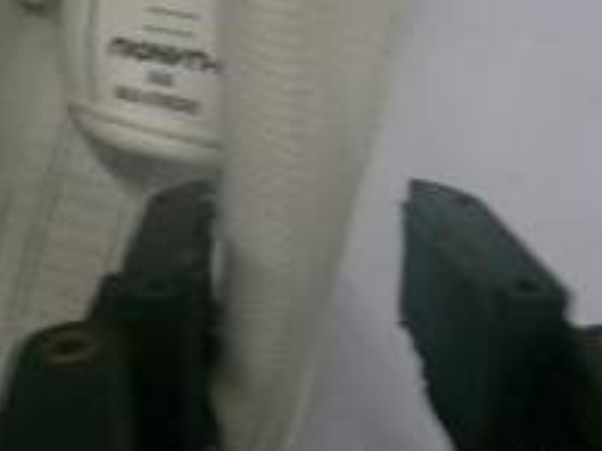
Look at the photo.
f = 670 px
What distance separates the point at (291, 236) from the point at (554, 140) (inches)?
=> It's about 3.7 in.
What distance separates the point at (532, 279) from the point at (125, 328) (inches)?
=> It's about 1.8 in.
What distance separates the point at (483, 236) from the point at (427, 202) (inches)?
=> It's about 0.5 in.
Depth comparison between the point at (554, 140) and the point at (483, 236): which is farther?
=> The farther one is the point at (554, 140).
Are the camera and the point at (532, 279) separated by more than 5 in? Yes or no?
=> No.
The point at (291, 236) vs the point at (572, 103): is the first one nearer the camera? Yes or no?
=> Yes.
